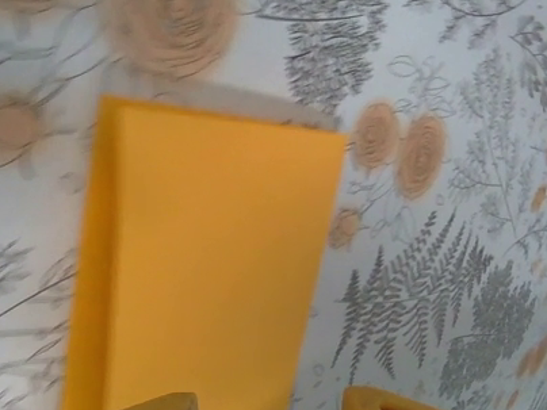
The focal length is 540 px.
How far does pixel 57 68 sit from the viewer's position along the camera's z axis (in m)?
0.12

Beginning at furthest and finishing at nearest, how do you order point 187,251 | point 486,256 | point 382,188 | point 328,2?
point 486,256 > point 382,188 > point 328,2 > point 187,251

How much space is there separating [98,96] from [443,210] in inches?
7.94

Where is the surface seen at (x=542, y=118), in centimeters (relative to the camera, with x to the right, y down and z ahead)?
(16.9, -5.4, 33.8)

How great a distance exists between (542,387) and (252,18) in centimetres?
55.2

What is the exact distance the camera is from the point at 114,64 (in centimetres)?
13.3

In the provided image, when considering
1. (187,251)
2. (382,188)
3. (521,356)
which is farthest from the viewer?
(521,356)

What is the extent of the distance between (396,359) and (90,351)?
0.631 feet

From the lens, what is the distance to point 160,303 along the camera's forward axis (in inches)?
6.13

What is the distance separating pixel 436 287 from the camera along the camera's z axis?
0.30 m

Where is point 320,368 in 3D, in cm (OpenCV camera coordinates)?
(2.1, 7.5, 24.3)

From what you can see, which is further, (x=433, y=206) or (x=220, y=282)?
(x=433, y=206)

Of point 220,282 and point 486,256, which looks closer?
point 220,282

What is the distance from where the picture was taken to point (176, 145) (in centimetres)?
14.4

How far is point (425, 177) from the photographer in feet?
0.84

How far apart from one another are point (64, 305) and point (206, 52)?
80 mm

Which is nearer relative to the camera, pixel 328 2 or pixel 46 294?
pixel 46 294

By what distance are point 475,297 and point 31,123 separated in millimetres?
304

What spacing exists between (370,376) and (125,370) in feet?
0.53

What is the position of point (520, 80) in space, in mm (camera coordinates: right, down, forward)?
(137, -69, 299)

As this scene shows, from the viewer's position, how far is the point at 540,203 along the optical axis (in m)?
0.38

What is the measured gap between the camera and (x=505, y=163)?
31.8 cm

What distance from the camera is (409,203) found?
9.99 inches
